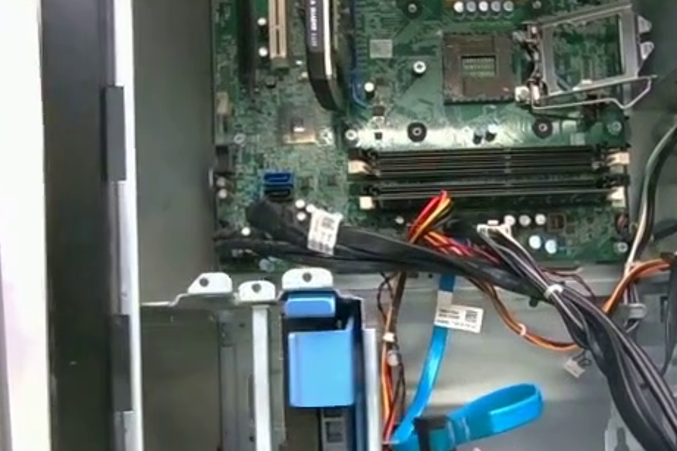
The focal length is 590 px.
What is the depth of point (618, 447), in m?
0.302
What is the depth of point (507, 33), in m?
0.348
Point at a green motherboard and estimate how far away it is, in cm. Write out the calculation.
Location: (441, 21)
Opposite edges: (216, 100), (610, 100)
Size in pixels = 610 - 216 = 394 px
Actual size: about 22.9 cm
Distance from the camera = focal length * actual size / size in pixels = 590 * 22.9 / 394 = 34.3 cm
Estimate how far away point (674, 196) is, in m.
0.356
